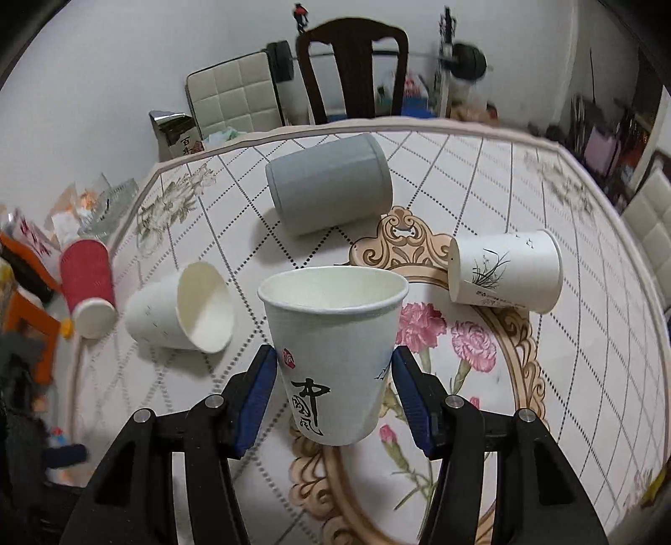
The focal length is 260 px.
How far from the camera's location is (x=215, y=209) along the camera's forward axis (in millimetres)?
298

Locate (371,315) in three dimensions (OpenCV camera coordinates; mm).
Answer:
(13, 11, 88)

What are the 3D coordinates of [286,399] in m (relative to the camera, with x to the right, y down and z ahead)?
(-0.036, 0.087, 0.180)

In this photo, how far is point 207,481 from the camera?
40 mm

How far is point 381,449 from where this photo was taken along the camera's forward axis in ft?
0.51

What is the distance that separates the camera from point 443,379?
0.17 metres

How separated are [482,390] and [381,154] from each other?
20.9 centimetres

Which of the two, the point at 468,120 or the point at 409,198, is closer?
the point at 409,198

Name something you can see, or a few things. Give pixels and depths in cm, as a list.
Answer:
- white cup (336, 356): 9.4 cm

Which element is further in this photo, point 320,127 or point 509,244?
point 320,127

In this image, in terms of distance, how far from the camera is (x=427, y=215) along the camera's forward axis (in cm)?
25.7

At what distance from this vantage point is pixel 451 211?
10.18 inches

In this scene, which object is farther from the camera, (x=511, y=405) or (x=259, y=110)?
(x=259, y=110)

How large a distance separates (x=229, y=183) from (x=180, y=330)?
247 millimetres

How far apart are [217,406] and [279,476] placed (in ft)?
0.43

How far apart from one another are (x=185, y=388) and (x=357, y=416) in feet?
0.53

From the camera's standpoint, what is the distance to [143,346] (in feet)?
0.69

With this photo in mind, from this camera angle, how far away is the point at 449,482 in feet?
0.14
